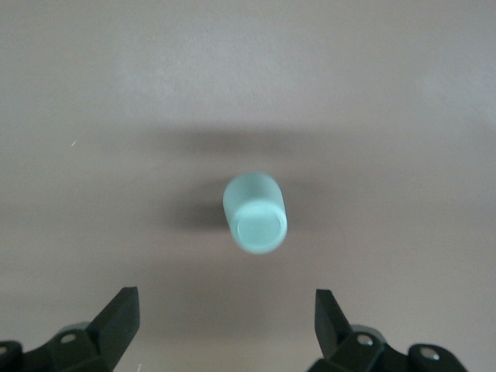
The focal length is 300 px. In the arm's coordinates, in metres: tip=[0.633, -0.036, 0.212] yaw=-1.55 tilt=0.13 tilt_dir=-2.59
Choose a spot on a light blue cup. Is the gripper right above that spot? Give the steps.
Light blue cup: at (253, 203)
Where the gripper would land: (227, 208)
Offset right in the picture: about 0.025 m
Offset up in the picture: about 0.012 m
Picture right, in the arm's axes = (cos(yaw), sin(yaw)) = (cos(-1.55), sin(-1.55)) = (0.021, -1.000)
Picture up, in the arm's axes = (-sin(yaw), cos(yaw)) = (1.000, 0.021)
Move = offset right * picture right + offset up * picture up = 0.025 * (0.021, -1.000) + 0.012 * (1.000, 0.021) = (0.013, -0.025) m
Goal = tip + move = (0.633, -0.036) + (0.013, -0.025) = (0.646, -0.061) m
Length of the move = sqrt(0.013^2 + (-0.025)^2) = 0.028 m
Lined up (within 0.02 m)? 0.028 >= 0.02, so no
